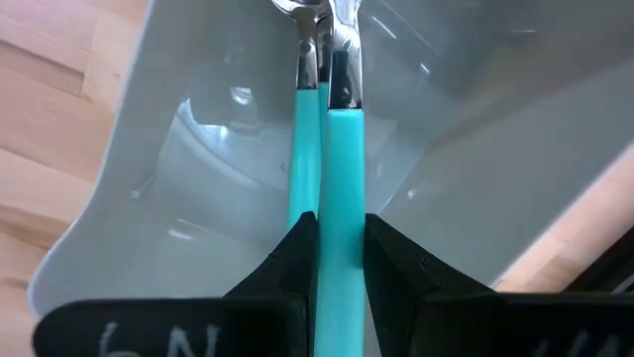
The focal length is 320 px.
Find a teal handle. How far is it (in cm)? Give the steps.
Location: (340, 307)
Edge pixels: (320, 232), (363, 234)
Apparent size = √((363 − 320)² + (234 − 232)²) = 43 px
Real size ≈ 1.3 cm
Distance = focal length × real size / apparent size = 320 × 1.3 / 43 = 9.7 cm
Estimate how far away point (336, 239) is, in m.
0.09
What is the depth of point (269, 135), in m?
0.17
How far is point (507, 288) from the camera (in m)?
0.23
